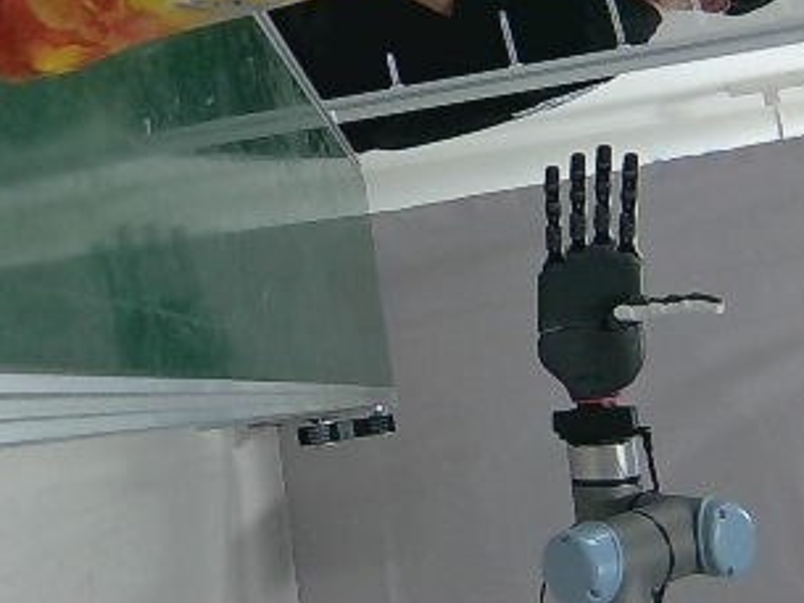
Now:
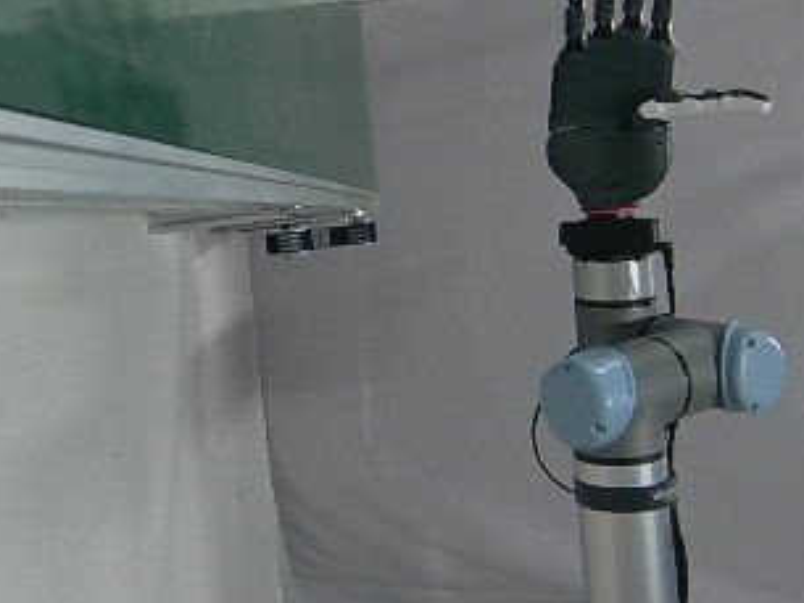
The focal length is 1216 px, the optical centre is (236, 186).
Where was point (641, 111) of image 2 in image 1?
[616, 314]
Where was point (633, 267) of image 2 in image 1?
[619, 449]
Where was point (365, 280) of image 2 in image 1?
[385, 466]
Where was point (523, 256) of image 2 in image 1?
[525, 441]
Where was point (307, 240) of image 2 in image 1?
[334, 432]
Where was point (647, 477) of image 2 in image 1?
out of view
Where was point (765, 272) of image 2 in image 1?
[746, 449]
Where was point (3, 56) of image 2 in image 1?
[171, 347]
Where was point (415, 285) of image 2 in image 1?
[431, 469]
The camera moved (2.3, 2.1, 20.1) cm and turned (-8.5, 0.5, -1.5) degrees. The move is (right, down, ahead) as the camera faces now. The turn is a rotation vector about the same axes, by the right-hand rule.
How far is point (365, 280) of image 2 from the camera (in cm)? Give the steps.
Same point in image 1: (385, 466)
Lens distortion: small
Corrected for the turn = (385, 466) rotated by (8.5, -0.5, 1.5) degrees = (366, 284)
Parallax in y = 284 − 280 = 4 px, too small to triangulate
Depth ≈ 153.8 cm
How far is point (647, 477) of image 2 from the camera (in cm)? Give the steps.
Same point in image 1: out of view, so can't triangulate
Depth ≈ 99.7 cm
